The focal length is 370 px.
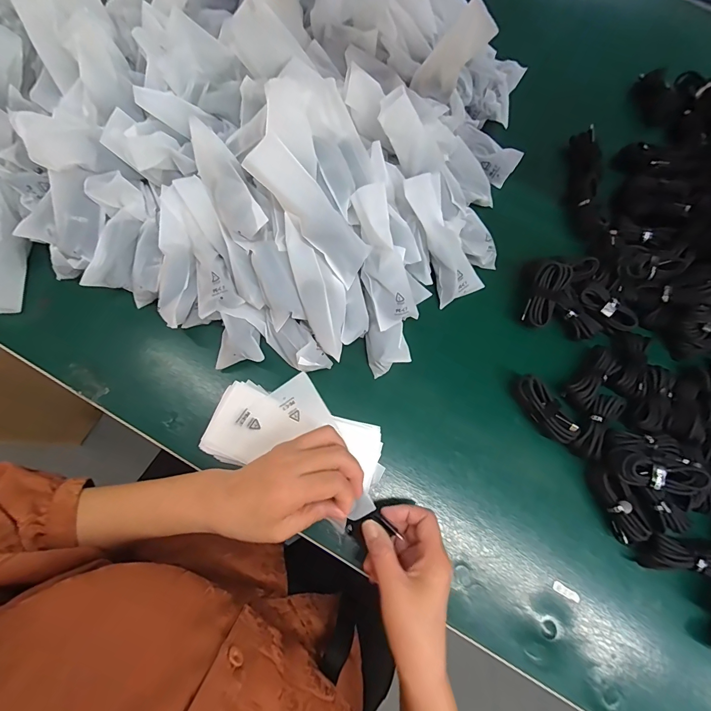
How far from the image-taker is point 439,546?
319 mm

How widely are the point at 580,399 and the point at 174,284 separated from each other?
457 millimetres

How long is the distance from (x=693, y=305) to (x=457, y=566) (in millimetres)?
384

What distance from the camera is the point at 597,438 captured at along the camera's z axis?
38.8cm

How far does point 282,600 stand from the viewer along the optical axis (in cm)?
34.5

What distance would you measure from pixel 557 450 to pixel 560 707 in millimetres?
1120

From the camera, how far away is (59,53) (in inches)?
14.87

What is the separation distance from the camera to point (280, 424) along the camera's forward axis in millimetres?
388

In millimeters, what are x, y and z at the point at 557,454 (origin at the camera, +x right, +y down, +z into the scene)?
(221, 108, 401)

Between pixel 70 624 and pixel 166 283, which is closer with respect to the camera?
pixel 70 624

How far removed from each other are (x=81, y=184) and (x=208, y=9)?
0.285m

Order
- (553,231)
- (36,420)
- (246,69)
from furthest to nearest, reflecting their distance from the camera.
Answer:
(36,420)
(553,231)
(246,69)

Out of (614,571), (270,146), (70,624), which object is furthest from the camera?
(614,571)

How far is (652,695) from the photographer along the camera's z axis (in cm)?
34.9

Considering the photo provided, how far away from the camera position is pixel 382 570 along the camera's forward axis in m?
0.303

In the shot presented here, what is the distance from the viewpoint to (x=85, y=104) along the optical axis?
405 mm

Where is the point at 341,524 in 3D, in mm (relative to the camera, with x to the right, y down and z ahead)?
(-12, 155, 336)

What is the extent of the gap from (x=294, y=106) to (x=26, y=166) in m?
0.309

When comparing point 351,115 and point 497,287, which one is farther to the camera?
point 497,287

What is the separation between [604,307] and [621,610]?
0.322 metres

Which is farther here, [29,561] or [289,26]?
[289,26]

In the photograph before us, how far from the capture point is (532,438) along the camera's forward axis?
409 millimetres

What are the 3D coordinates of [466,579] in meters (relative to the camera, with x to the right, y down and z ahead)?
(0.112, 0.225, 0.369)
